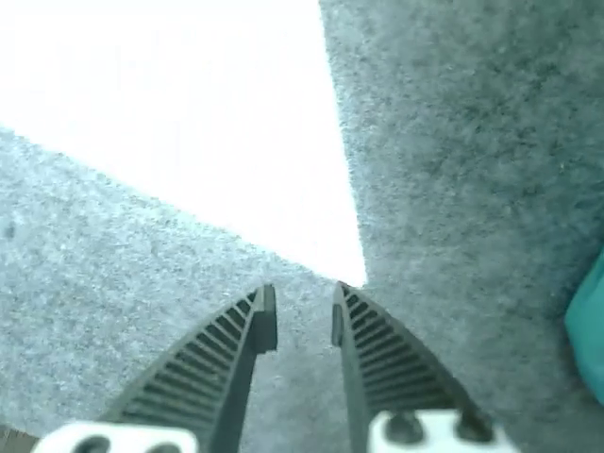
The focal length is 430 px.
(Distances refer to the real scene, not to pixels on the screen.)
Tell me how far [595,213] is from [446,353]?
0.316ft

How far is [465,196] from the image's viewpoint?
19.7 centimetres

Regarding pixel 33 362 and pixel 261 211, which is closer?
pixel 261 211

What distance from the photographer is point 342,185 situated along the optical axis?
0.650ft

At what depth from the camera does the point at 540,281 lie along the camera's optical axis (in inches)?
8.18

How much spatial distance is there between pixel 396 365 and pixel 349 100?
12.6 centimetres

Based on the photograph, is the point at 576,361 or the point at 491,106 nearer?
the point at 491,106

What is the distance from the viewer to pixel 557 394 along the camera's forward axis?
0.742ft

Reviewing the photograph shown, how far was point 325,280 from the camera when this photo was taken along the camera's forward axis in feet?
0.698

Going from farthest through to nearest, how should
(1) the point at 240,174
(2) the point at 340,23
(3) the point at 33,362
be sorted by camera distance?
1. (3) the point at 33,362
2. (1) the point at 240,174
3. (2) the point at 340,23

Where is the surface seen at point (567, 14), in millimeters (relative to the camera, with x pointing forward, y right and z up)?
(173, 109, 87)

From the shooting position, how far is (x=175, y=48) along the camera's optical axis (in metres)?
0.184

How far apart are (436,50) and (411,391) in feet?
0.478

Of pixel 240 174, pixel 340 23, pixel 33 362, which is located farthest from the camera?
pixel 33 362

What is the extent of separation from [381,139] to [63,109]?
14.5 cm

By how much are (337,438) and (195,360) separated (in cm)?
17.1

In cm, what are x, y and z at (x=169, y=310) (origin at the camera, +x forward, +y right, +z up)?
(22.2, -6.8, -4.3)

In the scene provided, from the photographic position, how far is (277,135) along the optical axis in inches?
7.60

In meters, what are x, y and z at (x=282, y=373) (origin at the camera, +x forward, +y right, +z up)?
(0.230, -0.009, -0.078)

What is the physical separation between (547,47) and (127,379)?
261 millimetres

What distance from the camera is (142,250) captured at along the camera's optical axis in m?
0.213

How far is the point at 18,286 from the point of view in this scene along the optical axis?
0.222m
